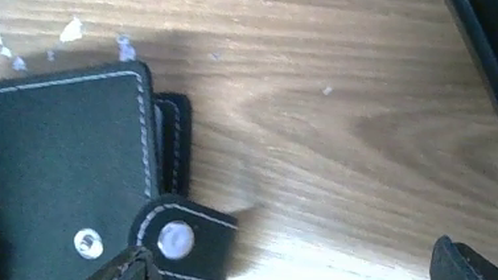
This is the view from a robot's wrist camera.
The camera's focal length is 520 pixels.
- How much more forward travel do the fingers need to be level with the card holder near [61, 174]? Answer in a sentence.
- Only counting the approach direction, the card holder near [61, 174] is forward of the fingertip plane by 2.3in.
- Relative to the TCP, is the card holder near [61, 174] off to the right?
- no
